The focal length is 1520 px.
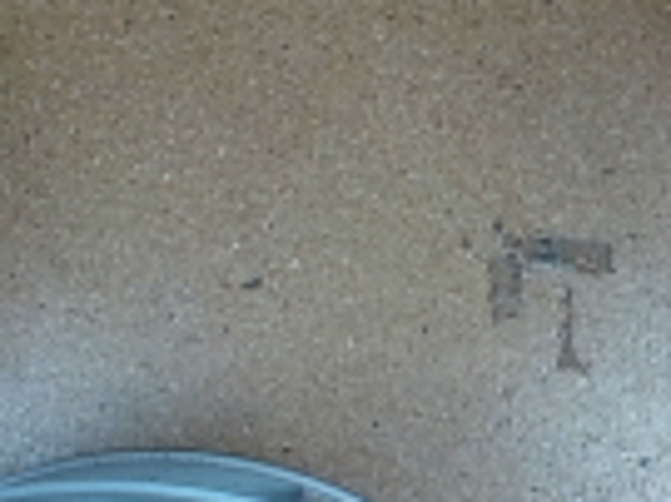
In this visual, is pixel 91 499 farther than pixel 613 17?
No

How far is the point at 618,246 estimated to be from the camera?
0.531 metres

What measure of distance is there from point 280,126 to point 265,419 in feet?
0.336

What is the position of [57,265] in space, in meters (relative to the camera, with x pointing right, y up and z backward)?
(-0.096, -0.005, -0.529)

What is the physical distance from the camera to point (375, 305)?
529 mm

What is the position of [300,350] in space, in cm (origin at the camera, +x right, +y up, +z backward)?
(-1.2, -3.5, -52.7)

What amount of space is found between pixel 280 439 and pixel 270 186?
0.088 m

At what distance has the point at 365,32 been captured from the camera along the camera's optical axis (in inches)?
21.14

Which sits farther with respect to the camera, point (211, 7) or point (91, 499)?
point (211, 7)

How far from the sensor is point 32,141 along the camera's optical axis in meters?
0.533

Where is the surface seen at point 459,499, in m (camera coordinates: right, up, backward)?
(0.043, -0.086, -0.523)

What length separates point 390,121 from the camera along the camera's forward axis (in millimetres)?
534

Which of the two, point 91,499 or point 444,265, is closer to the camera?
point 91,499

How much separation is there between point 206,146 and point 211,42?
0.122 ft

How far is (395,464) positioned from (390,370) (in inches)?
1.28

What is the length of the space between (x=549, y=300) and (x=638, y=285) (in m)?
0.032

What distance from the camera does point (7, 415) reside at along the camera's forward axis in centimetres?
52.5

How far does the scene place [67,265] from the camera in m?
0.529

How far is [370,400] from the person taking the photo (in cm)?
52.6

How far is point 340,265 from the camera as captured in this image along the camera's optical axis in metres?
0.530
